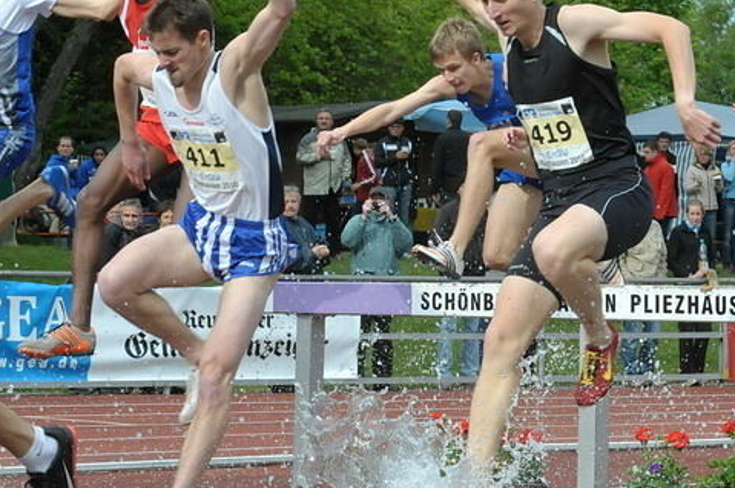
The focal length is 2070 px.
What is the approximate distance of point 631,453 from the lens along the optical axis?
49.2 feet

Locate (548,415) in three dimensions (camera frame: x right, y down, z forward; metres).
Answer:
(1.59, 1.50, 18.21)

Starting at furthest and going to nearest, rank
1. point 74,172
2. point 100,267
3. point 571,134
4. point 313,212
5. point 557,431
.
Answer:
point 313,212, point 74,172, point 557,431, point 100,267, point 571,134

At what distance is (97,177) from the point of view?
32.2 feet

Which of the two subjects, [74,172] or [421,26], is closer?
[74,172]

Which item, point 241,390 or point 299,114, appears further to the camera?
point 299,114

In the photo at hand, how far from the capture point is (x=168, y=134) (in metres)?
8.45

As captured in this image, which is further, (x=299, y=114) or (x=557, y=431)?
(x=299, y=114)

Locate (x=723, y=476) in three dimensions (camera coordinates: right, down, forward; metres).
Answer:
(1.78, 1.16, 10.43)

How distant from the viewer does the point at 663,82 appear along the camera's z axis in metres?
76.5

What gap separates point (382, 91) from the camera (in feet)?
153

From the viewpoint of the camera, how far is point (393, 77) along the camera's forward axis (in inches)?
1845

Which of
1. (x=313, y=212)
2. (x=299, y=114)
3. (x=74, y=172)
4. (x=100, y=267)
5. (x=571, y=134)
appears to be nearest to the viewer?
(x=571, y=134)

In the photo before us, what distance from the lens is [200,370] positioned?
8152 mm

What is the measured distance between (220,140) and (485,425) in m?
1.55

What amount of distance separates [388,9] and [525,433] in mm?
26160

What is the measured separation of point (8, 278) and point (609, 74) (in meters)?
11.3

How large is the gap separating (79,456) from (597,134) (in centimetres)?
684

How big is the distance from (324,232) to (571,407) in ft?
19.8

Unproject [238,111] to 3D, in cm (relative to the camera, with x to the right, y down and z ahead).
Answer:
(-51, -52, 812)

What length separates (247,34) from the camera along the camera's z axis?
8.03m

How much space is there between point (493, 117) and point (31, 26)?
7.71 ft

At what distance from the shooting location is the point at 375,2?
34373mm
